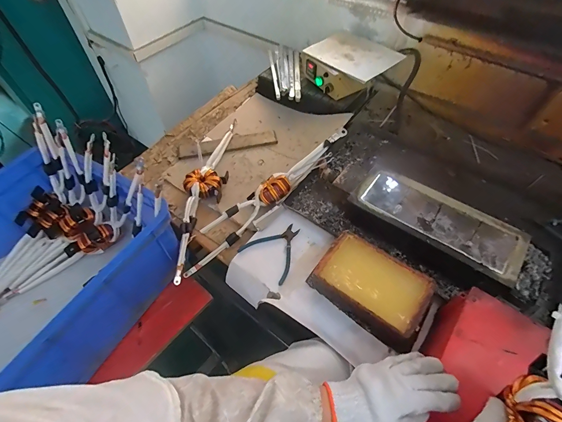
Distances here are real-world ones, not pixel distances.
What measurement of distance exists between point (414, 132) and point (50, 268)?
1.071 meters

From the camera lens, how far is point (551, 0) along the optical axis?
712 mm

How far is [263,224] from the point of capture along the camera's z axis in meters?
0.731

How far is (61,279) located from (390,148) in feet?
3.084

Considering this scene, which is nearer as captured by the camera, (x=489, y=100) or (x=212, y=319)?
(x=489, y=100)

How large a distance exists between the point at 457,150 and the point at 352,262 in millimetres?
535

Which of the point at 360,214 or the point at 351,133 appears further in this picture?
the point at 351,133

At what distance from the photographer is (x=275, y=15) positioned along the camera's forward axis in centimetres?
122.4

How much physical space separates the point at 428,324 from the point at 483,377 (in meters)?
0.154

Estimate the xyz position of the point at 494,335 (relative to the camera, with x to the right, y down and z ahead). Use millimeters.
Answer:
(330, 192, 467)

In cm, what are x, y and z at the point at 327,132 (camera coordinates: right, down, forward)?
(13.7, -23.1, 89.3)

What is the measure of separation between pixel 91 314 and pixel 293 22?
1185 mm

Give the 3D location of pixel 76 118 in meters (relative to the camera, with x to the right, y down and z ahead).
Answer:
(-1.182, -0.537, 1.747)

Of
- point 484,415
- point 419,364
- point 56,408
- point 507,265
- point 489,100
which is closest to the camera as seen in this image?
point 56,408

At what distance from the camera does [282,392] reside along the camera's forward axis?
0.379 meters

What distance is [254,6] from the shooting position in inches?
49.64

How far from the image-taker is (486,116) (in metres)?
0.943

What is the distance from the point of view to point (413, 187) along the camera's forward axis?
687 mm

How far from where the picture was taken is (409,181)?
69.9 cm

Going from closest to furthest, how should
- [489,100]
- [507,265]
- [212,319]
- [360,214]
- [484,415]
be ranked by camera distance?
[484,415], [507,265], [360,214], [489,100], [212,319]

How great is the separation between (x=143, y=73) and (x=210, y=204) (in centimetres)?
91.8

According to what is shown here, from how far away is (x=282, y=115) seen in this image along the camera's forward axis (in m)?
1.010

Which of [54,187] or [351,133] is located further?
[351,133]
